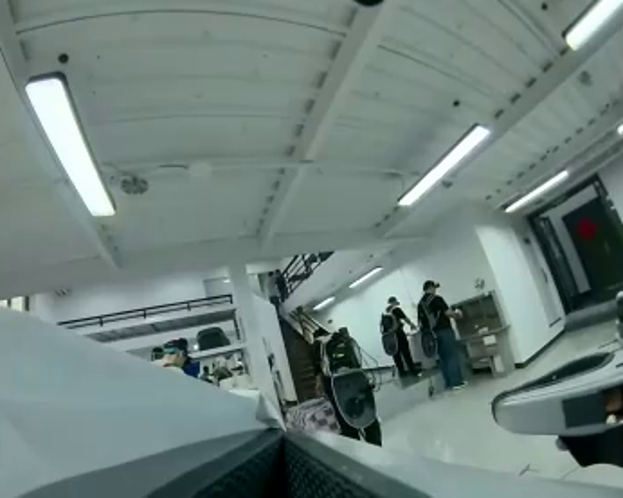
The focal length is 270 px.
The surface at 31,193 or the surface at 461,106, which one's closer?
The surface at 31,193.
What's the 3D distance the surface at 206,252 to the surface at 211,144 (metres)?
1.60 meters.
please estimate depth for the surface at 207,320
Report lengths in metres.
2.80 meters.
